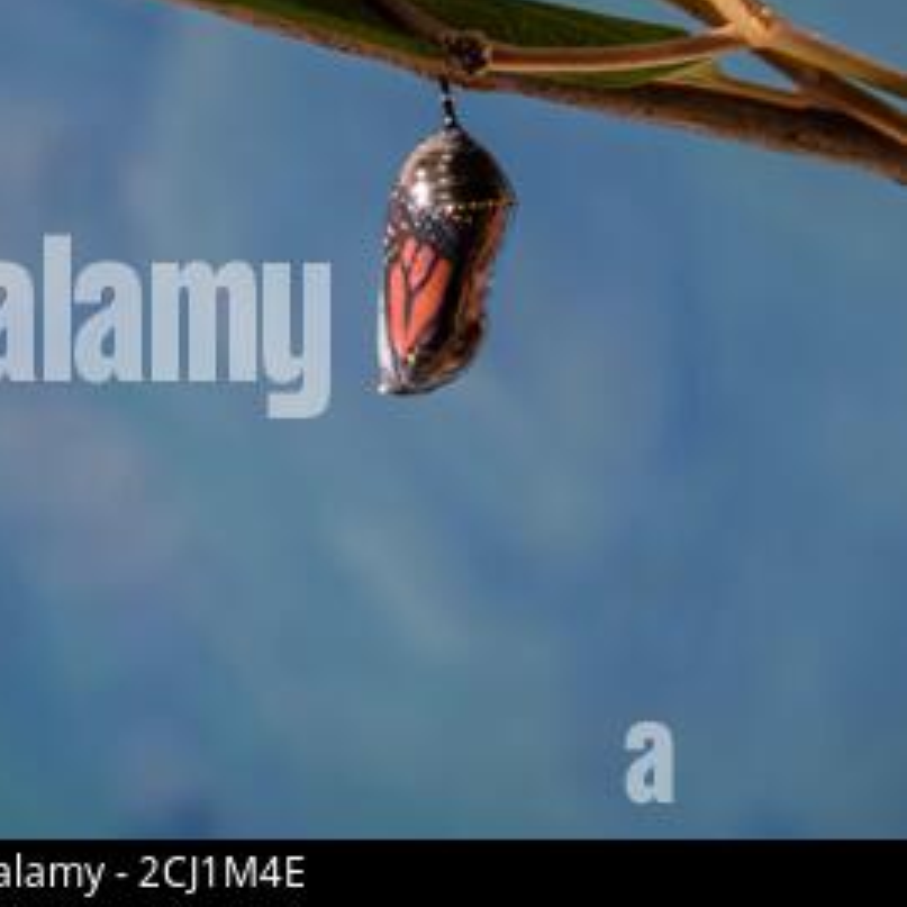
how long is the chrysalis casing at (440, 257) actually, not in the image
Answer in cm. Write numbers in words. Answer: three centimetres
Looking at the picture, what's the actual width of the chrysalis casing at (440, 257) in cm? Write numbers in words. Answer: one centimetre
